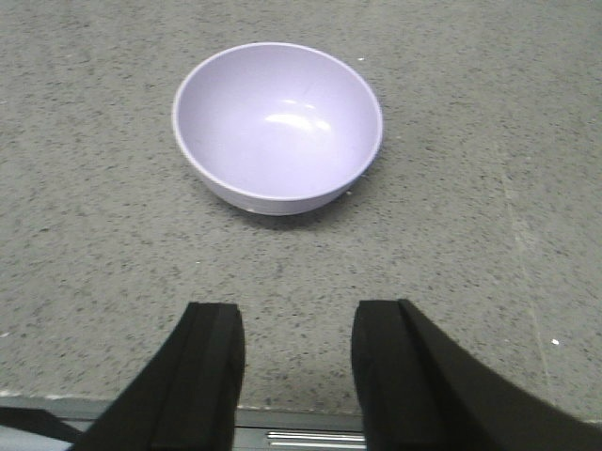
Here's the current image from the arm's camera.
* **the point at x=301, y=83 camera distance:** 34.1 cm.
* **the point at x=309, y=119 camera distance:** 34.5 cm.
* **the point at x=43, y=138 camera distance:** 33.6 cm.
* **the point at x=255, y=365 camera distance:** 26.8 cm.
* **the point at x=530, y=34 camera distance:** 46.5 cm.
* **the point at x=480, y=158 camera distance:** 37.0 cm.
* **distance camera to the point at x=457, y=103:** 40.1 cm.
